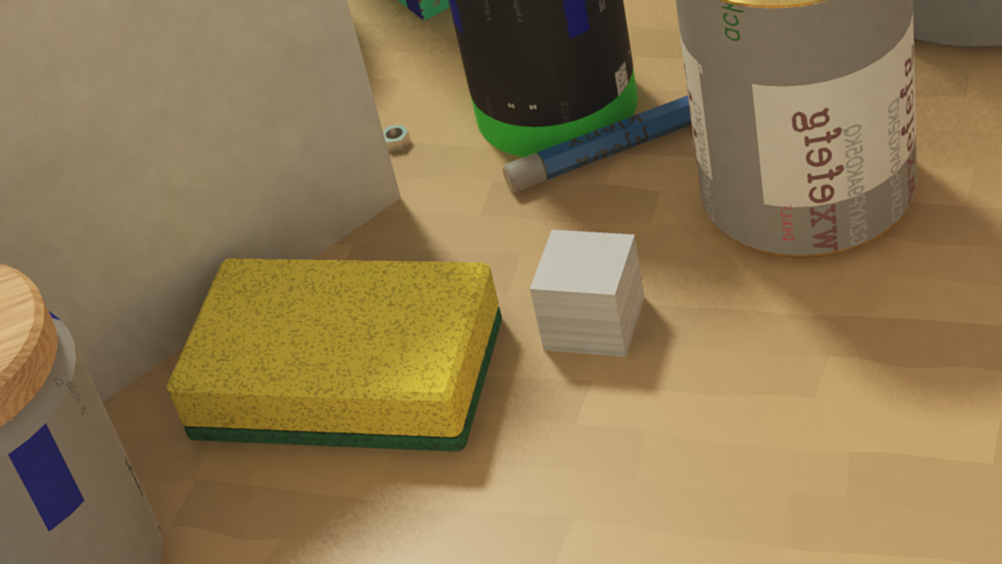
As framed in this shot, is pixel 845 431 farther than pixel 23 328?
Yes

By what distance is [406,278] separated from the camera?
0.609m

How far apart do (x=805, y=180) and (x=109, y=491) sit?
238 millimetres

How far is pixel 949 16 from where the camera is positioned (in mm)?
677

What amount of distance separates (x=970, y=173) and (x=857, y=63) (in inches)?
3.70

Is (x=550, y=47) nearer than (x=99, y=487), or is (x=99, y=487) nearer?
(x=99, y=487)

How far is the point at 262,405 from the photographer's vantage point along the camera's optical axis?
0.587 metres

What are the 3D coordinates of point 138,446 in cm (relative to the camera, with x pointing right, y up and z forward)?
(-12.0, -5.4, 61.2)

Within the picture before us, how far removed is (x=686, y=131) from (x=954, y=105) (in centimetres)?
9.6

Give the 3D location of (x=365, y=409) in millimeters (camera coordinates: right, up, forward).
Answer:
(-42, -40, 578)

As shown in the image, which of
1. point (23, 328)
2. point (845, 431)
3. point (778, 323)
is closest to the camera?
point (23, 328)

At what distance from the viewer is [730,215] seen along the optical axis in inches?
24.43

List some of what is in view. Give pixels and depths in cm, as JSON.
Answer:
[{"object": "block", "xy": [588, 292], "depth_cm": 58.7}, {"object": "sponge", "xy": [339, 354], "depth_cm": 58.8}]

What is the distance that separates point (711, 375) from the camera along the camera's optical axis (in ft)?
1.936

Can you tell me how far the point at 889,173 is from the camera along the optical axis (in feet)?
1.980

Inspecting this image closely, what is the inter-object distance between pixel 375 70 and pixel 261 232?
0.124 m

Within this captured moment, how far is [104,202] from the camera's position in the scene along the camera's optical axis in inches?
23.35

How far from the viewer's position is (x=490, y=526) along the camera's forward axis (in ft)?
1.840
